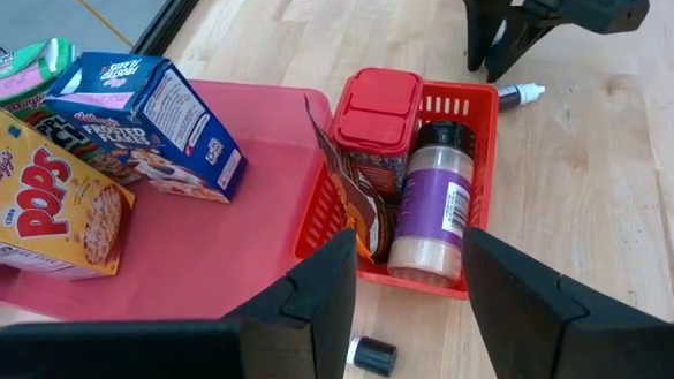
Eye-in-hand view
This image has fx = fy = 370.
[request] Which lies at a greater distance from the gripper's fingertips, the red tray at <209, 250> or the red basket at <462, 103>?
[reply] red tray
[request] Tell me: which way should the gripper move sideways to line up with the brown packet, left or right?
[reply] left
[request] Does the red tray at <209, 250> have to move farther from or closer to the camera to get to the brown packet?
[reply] closer
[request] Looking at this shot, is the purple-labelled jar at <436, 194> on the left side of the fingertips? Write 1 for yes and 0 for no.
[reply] 0
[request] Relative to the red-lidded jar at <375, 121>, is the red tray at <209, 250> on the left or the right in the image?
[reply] left
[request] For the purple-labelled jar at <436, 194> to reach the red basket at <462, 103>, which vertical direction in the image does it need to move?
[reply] up
